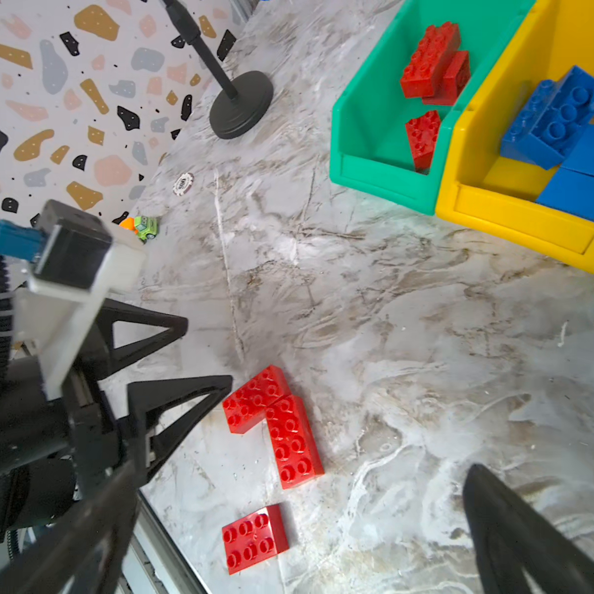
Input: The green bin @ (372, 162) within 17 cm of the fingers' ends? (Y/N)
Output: N
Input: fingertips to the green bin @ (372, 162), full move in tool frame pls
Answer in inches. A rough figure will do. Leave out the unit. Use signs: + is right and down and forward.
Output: [3, -2, 11]
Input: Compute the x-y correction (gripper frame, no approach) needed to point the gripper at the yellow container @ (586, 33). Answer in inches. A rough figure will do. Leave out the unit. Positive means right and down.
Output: [9, -6]
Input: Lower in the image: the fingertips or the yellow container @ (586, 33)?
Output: the fingertips
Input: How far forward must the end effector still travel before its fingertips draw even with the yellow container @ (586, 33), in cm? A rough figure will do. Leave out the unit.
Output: 26
